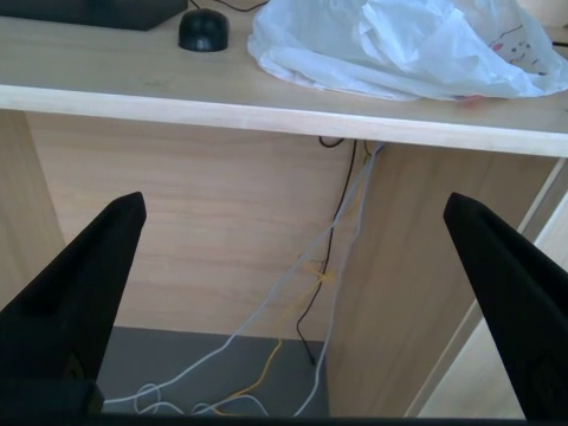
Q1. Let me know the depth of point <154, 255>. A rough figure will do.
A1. 94cm, roughly.

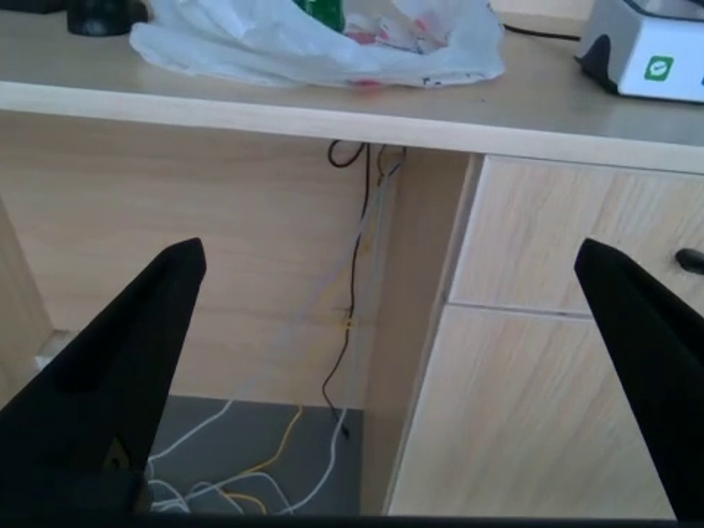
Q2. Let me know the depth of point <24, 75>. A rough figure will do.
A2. 33cm, roughly.

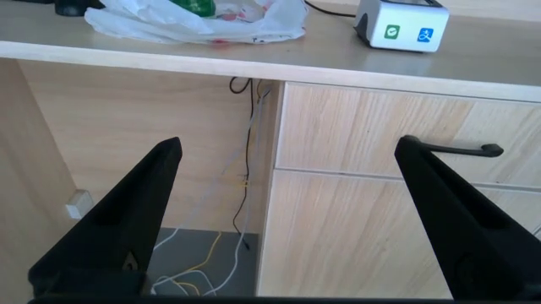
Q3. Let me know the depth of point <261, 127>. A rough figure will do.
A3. 85cm, roughly.

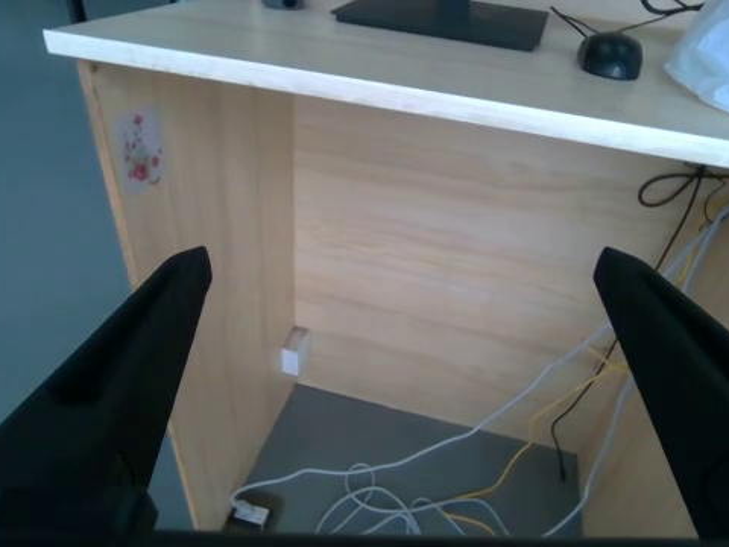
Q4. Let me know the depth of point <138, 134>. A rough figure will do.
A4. 56cm, roughly.

